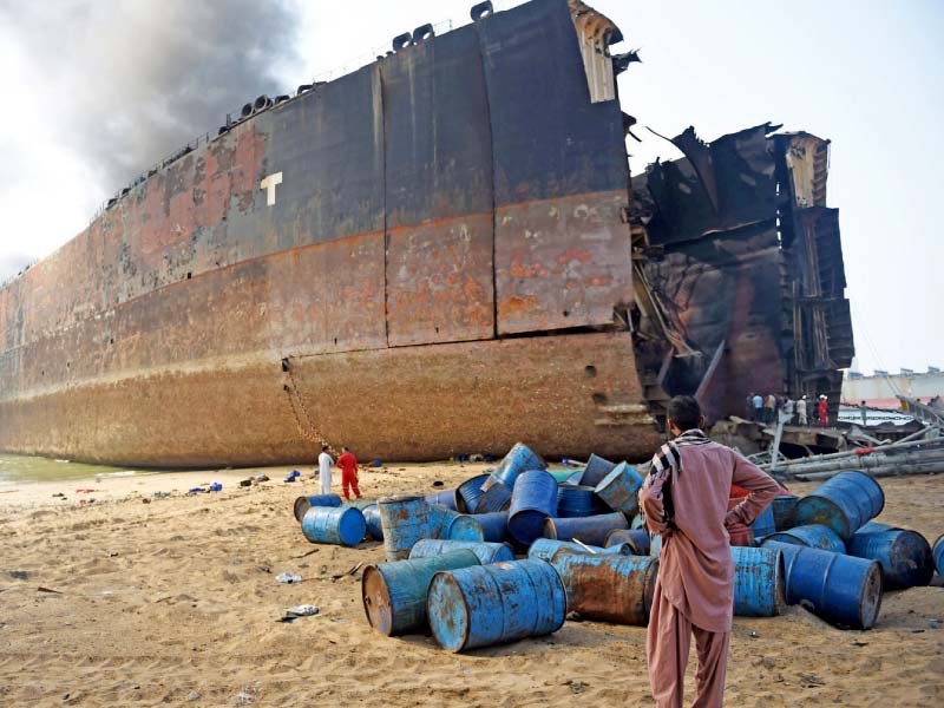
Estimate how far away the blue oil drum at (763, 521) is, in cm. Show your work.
Edge pixels: (768, 504), (768, 536)
Actual span ≈ 27.0 cm
Span in pixels = 536 − 504 = 32 px
Focal length ≈ 670 px
Distance from the camera = focal length × actual span / span in pixels = 670 × 27.0 / 32 = 565.3 cm
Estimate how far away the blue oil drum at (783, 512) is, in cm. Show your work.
Edge pixels: (784, 494), (784, 530)
Actual span ≈ 32.1 cm
Span in pixels = 530 − 494 = 36 px
Distance from the camera = focal length × actual span / span in pixels = 670 × 32.1 / 36 = 597.4 cm
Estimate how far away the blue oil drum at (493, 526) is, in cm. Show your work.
Edge pixels: (473, 516), (508, 516)
Actual span ≈ 32.5 cm
Span in pixels = 508 − 473 = 35 px
Distance from the camera = focal length × actual span / span in pixels = 670 × 32.5 / 35 = 622.1 cm
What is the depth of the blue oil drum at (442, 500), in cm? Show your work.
Edge pixels: (425, 500), (456, 500)
Actual span ≈ 34.2 cm
Span in pixels = 456 − 425 = 31 px
Distance from the camera = focal length × actual span / span in pixels = 670 × 34.2 / 31 = 739.2 cm
